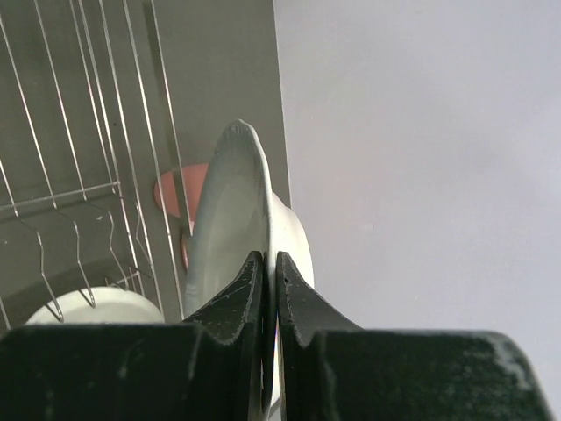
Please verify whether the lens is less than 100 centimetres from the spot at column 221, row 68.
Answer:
Yes
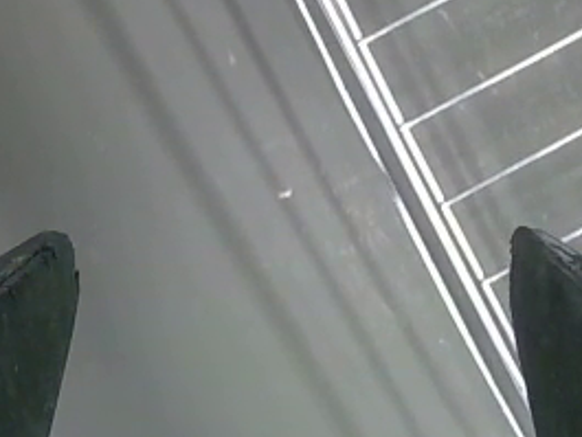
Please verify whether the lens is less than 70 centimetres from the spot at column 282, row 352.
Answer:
Yes
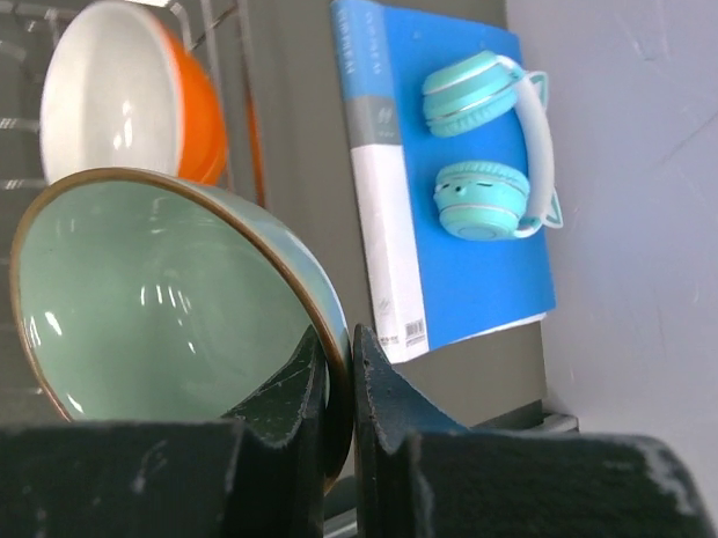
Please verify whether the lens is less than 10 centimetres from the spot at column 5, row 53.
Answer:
No
